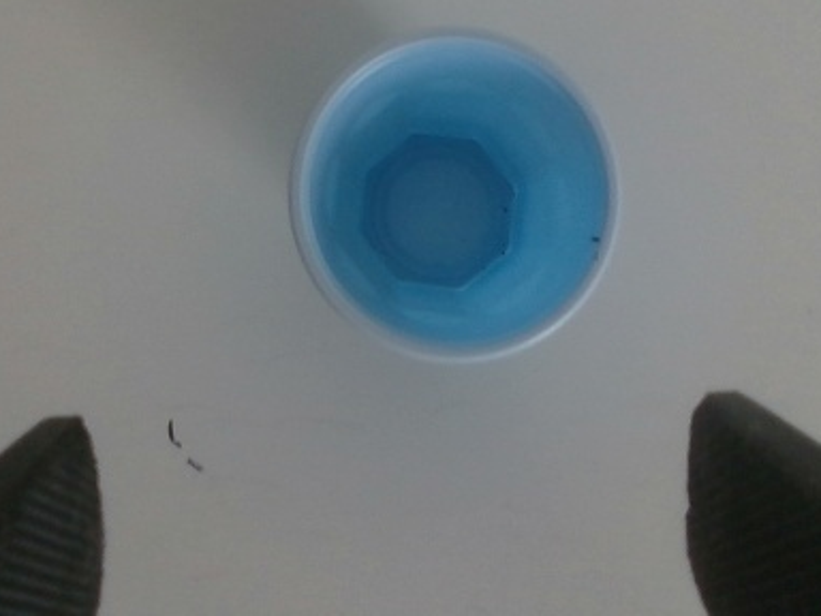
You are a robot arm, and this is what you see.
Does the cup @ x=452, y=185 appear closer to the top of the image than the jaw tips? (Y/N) Y
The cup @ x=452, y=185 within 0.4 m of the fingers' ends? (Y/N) Y
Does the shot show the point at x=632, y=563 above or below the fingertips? below
